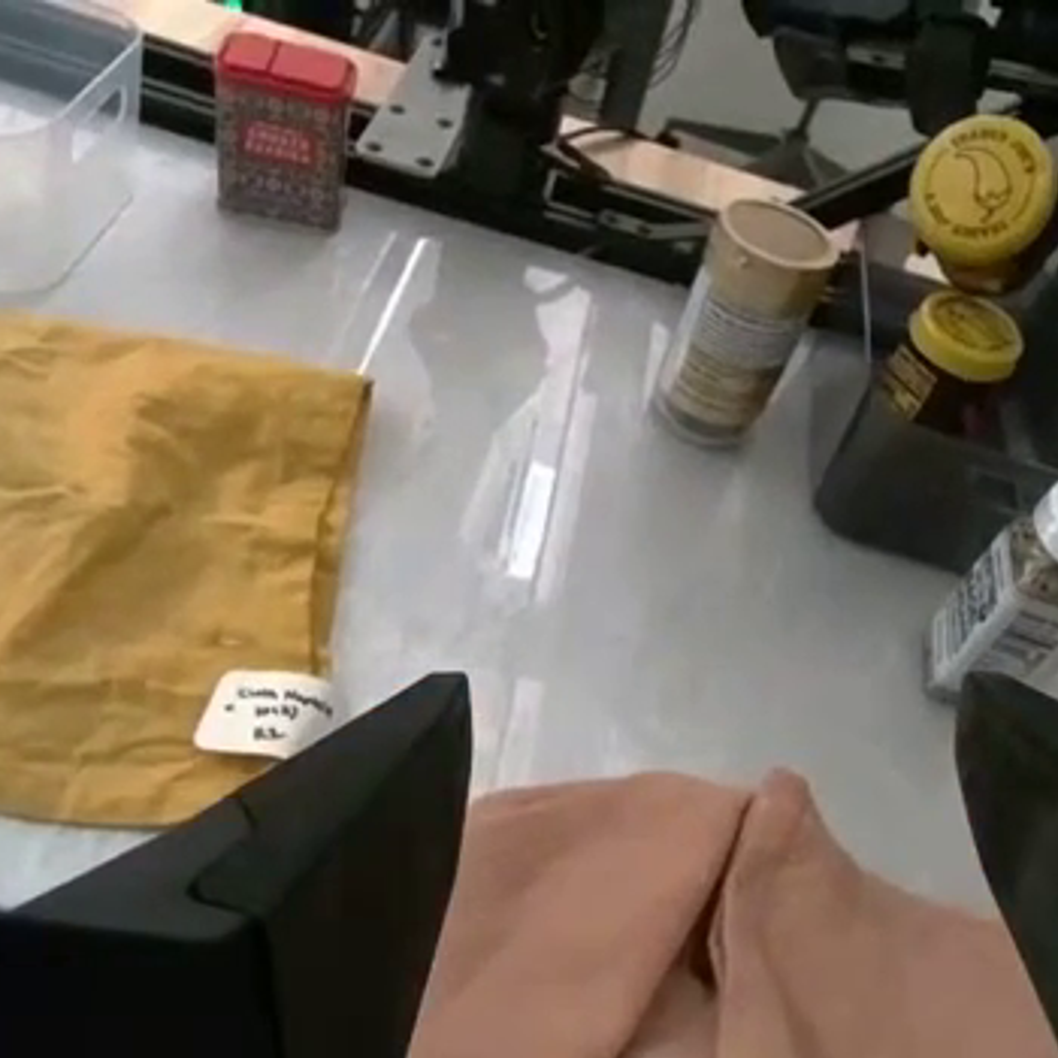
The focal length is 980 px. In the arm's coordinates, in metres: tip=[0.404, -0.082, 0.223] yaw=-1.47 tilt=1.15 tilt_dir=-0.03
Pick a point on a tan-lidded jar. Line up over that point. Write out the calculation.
Tan-lidded jar: at (772, 252)
Spot straight below the gripper: below the image
Gap right in the image ~ 0.082 m
Gap up in the image ~ 0.340 m
Image right, in the arm's axes = (cos(yaw), sin(yaw)) = (cos(-1.47), sin(-1.47)) = (0.101, -0.995)
Image up, in the arm's axes = (-sin(yaw), cos(yaw)) = (0.995, 0.101)
Move = gap right * image right + gap up * image up = 0.082 * (0.101, -0.995) + 0.340 * (0.995, 0.101) = (0.347, -0.047) m
New position = tip + move = (0.404, -0.082) + (0.347, -0.047) = (0.751, -0.129) m
Distance to move = sqrt(0.347**2 + (-0.047)**2) = 0.350 m
Lined up to begin with (within 0.02 m)? 0.350 >= 0.02, so no
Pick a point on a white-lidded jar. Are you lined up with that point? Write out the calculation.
White-lidded jar: at (1035, 600)
Spot straight below the gripper: below the image
Gap right in the image ~ 0.191 m
Gap up in the image ~ 0.192 m
Image right, in the arm's axes = (cos(yaw), sin(yaw)) = (cos(-1.47), sin(-1.47)) = (0.101, -0.995)
Image up, in the arm's axes = (-sin(yaw), cos(yaw)) = (0.995, 0.101)
Move = gap right * image right + gap up * image up = 0.191 * (0.101, -0.995) + 0.192 * (0.995, 0.101) = (0.210, -0.171) m
New position = tip + move = (0.404, -0.082) + (0.210, -0.171) = (0.614, -0.253) m
Distance to move = sqrt(0.210**2 + (-0.171)**2) = 0.271 m
Lined up (within 0.02 m)? 0.271 >= 0.02, so no
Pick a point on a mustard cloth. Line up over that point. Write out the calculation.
Mustard cloth: at (7, 503)
Spot straight below the gripper: below the image
Gap right in the image ~ -0.191 m
Gap up in the image ~ 0.196 m
Image right, in the arm's axes = (cos(yaw), sin(yaw)) = (cos(-1.47), sin(-1.47)) = (0.101, -0.995)
Image up, in the arm's axes = (-sin(yaw), cos(yaw)) = (0.995, 0.101)
Move = gap right * image right + gap up * image up = -0.191 * (0.101, -0.995) + 0.196 * (0.995, 0.101) = (0.176, 0.210) m
New position = tip + move = (0.404, -0.082) + (0.176, 0.210) = (0.580, 0.128) m
Distance to move = sqrt(0.176**2 + 0.210**2) = 0.274 m
Lined up to begin with (within 0.02 m)? 0.274 >= 0.02, so no
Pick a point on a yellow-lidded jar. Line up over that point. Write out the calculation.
Yellow-lidded jar: at (947, 367)
Spot straight below the gripper: below the image
Gap right in the image ~ 0.159 m
Gap up in the image ~ 0.287 m
Image right, in the arm's axes = (cos(yaw), sin(yaw)) = (cos(-1.47), sin(-1.47)) = (0.101, -0.995)
Image up, in the arm's axes = (-sin(yaw), cos(yaw)) = (0.995, 0.101)
Move = gap right * image right + gap up * image up = 0.159 * (0.101, -0.995) + 0.287 * (0.995, 0.101) = (0.302, -0.129) m
New position = tip + move = (0.404, -0.082) + (0.302, -0.129) = (0.706, -0.211) m
Distance to move = sqrt(0.302**2 + (-0.129)**2) = 0.328 m
Lined up to begin with (within 0.02 m)? 0.328 >= 0.02, so no
